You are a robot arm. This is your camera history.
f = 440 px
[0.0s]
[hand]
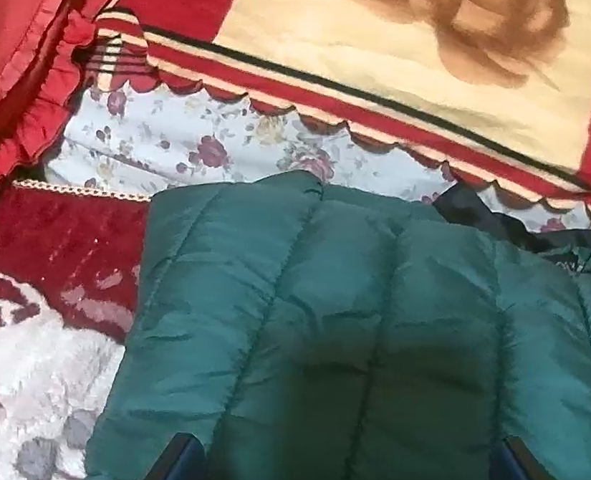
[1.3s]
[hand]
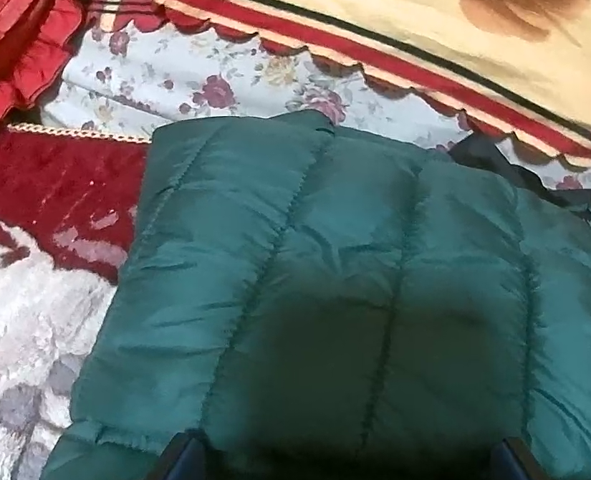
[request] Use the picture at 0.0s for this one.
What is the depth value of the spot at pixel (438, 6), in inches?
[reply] about 10.9 inches
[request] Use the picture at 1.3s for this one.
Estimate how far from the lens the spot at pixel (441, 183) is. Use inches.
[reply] about 7.6 inches
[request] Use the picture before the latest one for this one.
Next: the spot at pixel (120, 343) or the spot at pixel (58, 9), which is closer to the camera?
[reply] the spot at pixel (120, 343)
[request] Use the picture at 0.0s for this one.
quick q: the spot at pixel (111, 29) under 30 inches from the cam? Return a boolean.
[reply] true
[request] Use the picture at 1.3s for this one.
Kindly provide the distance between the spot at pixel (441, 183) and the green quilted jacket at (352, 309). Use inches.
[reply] about 3.4 inches
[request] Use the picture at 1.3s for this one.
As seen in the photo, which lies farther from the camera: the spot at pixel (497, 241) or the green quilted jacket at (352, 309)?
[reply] the spot at pixel (497, 241)
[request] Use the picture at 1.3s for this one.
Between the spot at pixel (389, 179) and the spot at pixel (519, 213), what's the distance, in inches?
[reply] about 2.4 inches
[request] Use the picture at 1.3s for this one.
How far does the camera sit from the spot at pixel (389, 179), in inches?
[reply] about 7.6 inches
